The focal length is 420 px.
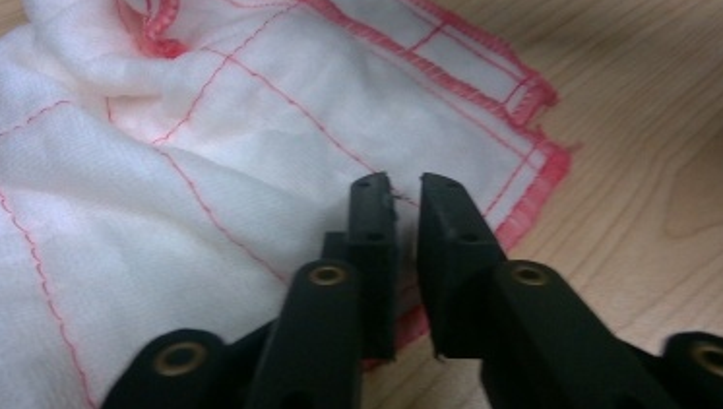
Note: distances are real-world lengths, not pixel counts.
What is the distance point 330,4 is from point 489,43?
0.194 feet

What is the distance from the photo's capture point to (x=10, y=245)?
0.276 ft

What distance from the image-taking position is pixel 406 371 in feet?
0.332

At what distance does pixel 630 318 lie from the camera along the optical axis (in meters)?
0.107

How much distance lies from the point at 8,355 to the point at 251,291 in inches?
1.58

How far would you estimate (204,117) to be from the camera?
0.314 feet

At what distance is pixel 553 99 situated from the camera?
14.1 centimetres

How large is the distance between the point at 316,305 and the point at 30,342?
2.00 inches

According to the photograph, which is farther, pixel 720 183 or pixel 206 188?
pixel 720 183

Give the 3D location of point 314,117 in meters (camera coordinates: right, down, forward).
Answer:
(-0.011, -0.021, 0.102)

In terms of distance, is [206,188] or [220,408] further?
[206,188]

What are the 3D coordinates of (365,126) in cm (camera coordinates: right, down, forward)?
(0.1, -2.0, 10.6)

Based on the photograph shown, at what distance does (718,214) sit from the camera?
0.121 metres

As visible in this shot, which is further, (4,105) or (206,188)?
(4,105)

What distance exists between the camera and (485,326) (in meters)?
0.074

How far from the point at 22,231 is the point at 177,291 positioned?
1.43 inches

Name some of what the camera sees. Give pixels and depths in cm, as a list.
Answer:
- cloth (194, 157): 9.0 cm

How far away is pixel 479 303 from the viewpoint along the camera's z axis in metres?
0.076
